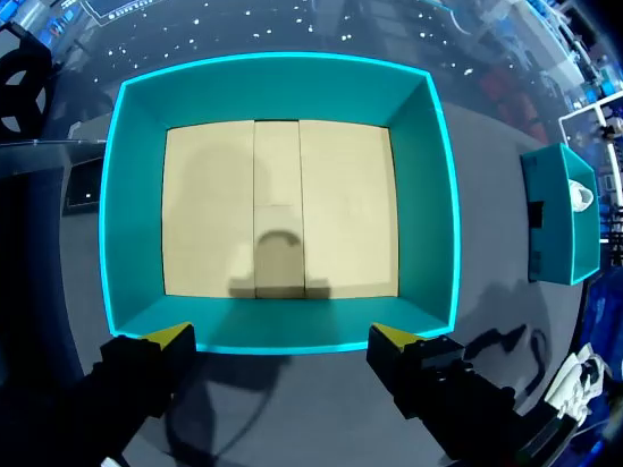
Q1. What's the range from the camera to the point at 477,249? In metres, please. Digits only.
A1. 0.374

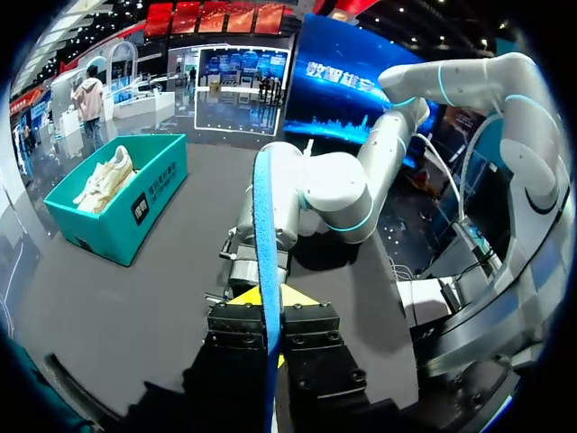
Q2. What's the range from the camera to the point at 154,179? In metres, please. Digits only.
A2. 0.365

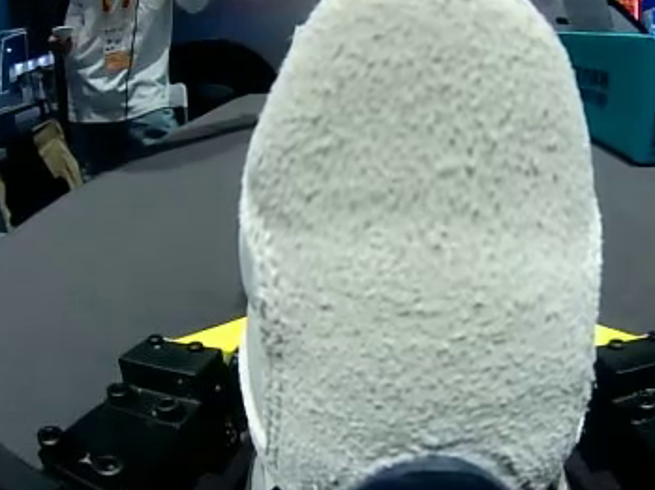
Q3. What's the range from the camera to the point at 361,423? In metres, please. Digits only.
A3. 0.052

